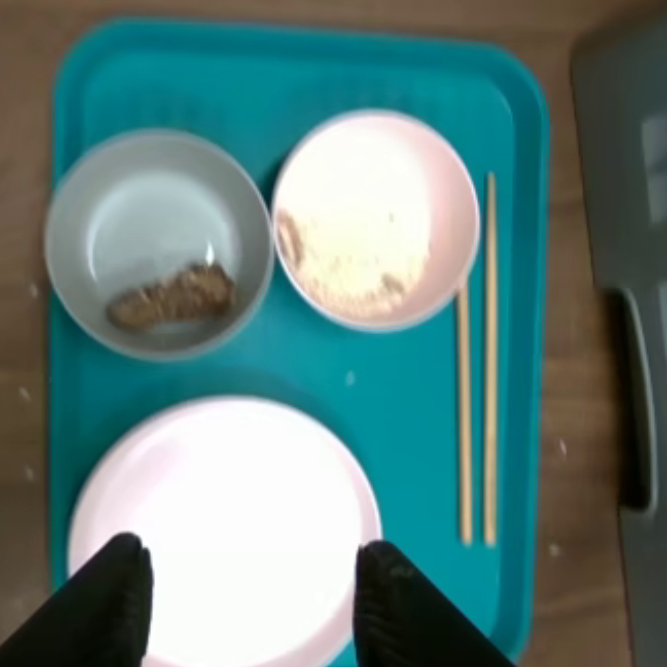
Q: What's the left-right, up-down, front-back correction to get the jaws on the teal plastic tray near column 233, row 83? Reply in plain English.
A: Seen from the gripper's frame, the fingertips reach the teal plastic tray by moving 13 mm to the left, 29 mm up and 359 mm forward.
